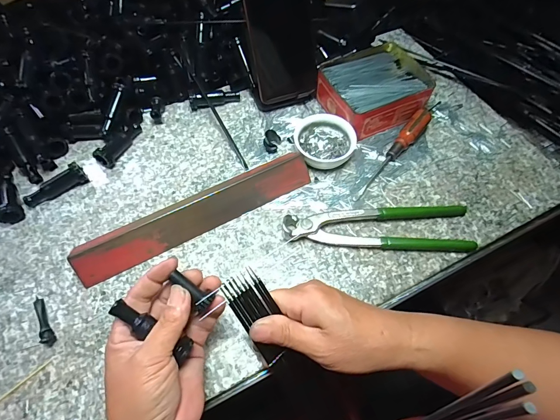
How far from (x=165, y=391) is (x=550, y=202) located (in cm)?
44.3

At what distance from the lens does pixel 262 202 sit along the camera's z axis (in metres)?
0.392

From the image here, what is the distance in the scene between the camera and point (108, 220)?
0.384m

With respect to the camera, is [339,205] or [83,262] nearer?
[83,262]

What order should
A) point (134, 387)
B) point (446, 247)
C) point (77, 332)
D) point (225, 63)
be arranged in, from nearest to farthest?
point (134, 387) → point (77, 332) → point (446, 247) → point (225, 63)

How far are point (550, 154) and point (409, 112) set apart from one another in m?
0.206

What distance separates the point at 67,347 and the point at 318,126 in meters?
0.357

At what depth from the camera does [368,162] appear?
16.66 inches

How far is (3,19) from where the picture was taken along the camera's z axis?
44.3 centimetres

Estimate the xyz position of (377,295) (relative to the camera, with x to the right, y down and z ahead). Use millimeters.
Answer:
(96, 84, 342)

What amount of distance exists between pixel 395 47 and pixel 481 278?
610 mm

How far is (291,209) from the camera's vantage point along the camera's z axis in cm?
38.9

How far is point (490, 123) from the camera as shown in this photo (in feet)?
1.519

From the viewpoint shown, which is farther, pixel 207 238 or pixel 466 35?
pixel 466 35

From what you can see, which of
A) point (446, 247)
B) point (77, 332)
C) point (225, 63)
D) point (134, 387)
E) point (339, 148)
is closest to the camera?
point (134, 387)

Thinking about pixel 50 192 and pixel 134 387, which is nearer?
pixel 134 387

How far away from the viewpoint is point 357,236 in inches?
14.77

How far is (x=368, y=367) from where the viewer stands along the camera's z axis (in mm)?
253

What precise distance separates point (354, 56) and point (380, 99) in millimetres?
78

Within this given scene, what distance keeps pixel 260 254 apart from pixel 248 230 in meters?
0.031

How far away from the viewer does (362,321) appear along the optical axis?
25.6 cm

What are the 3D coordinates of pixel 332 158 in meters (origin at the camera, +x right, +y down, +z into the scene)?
(0.062, -0.060, 0.409)

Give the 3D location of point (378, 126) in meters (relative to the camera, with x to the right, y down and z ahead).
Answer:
(0.123, -0.104, 0.434)
